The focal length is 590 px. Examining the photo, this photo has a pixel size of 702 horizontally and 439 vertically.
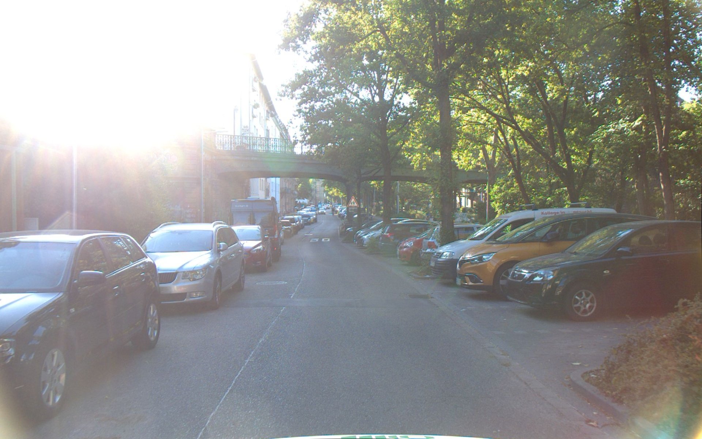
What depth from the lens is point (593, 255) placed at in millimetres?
9308

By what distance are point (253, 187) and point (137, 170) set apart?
46.4 metres

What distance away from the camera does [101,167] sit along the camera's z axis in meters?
19.4

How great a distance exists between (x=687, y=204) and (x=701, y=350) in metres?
19.8

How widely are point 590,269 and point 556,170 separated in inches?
797

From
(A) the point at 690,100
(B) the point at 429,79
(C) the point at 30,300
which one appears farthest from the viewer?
(A) the point at 690,100

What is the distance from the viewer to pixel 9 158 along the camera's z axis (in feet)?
47.5

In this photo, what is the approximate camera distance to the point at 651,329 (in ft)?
16.9

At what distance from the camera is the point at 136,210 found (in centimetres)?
2311

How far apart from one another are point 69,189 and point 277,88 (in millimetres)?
9497

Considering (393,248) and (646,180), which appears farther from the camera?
(646,180)

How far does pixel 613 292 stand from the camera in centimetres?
900

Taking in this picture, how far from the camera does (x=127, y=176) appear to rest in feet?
65.0

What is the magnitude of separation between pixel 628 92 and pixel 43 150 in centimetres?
1847

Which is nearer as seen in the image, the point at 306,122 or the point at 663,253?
the point at 663,253

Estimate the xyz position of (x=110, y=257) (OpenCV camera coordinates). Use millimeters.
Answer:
(-2610, 420, 6252)

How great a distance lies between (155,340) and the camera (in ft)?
24.0

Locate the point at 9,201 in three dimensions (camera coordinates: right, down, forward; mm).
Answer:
(-8488, -342, 14435)

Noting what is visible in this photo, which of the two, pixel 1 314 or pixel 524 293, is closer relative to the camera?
pixel 1 314

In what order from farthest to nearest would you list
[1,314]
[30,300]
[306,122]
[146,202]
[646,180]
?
1. [646,180]
2. [306,122]
3. [146,202]
4. [30,300]
5. [1,314]

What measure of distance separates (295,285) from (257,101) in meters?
62.2

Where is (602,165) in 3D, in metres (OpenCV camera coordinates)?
(12.21, -2.39, 29.37)

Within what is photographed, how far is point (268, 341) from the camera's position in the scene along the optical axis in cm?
755
